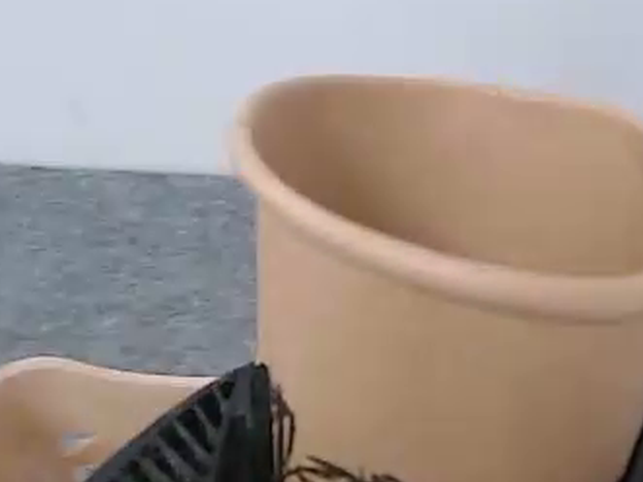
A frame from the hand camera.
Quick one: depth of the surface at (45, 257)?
43.2 centimeters
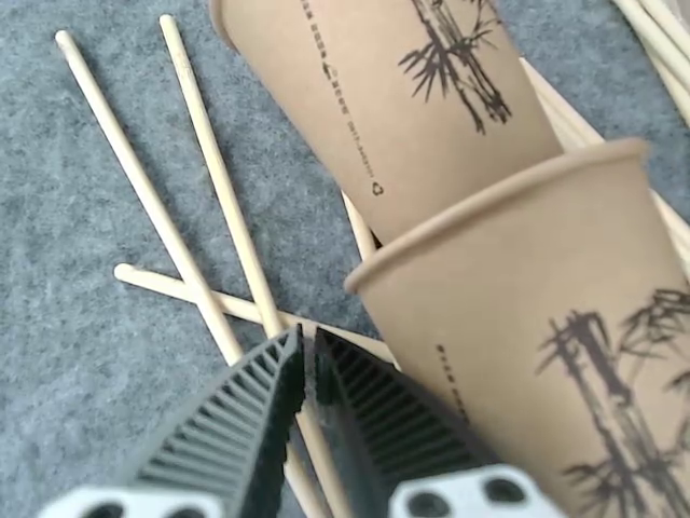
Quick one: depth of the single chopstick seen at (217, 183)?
15.6 centimeters
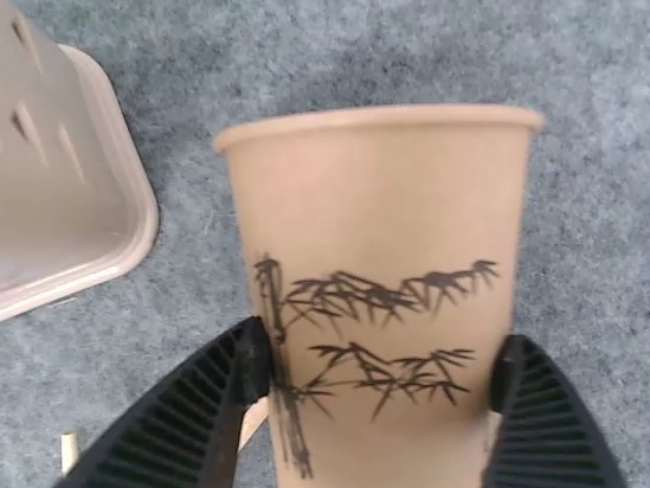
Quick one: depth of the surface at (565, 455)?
8.7 centimeters
